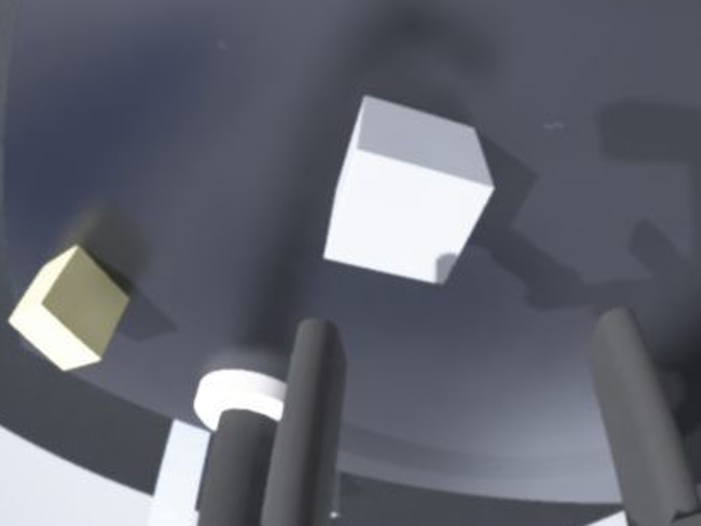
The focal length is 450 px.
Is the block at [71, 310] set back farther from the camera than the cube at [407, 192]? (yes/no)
yes

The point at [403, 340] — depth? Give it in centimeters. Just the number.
27.8

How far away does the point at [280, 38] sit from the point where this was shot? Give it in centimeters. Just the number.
15.8

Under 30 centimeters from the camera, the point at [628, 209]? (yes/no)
yes

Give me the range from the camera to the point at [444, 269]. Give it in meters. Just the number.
0.169

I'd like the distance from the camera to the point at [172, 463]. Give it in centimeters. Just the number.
169.6

